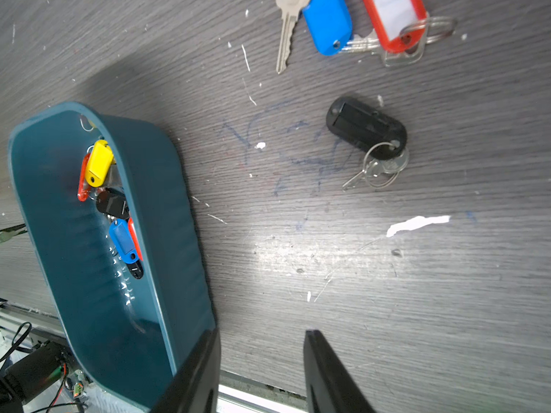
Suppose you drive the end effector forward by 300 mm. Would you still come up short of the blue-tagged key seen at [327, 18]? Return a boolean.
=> false
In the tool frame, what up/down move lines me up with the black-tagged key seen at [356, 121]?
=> Move 64 mm up.
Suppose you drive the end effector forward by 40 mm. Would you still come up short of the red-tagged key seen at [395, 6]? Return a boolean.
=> true
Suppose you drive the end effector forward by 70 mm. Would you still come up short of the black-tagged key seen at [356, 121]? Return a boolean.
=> true
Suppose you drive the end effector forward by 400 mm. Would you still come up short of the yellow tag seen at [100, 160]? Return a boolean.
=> false
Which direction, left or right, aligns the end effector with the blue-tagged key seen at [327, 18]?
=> From what I can see, right.
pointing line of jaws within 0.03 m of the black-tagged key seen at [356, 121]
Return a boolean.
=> false
